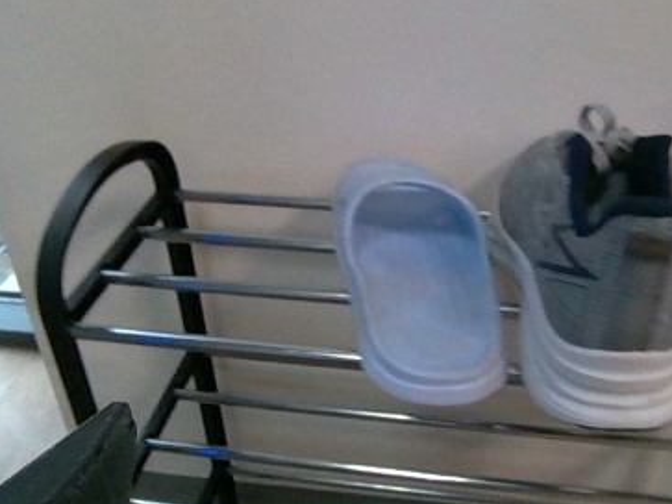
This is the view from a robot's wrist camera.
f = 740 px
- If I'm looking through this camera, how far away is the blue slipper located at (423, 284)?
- 43.6 centimeters.
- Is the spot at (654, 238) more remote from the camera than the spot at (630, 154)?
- No.
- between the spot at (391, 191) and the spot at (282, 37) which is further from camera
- The spot at (282, 37).
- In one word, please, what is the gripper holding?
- Nothing
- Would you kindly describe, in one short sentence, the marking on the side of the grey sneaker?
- It has a dark, angular zigzag marking that looks like a letter N or Z.
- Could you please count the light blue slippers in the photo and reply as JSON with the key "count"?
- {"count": 1}
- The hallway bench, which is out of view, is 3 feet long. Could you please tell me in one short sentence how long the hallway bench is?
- The hallway bench is 3 feet long.
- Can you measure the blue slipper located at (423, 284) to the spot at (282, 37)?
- 23.0 centimeters.
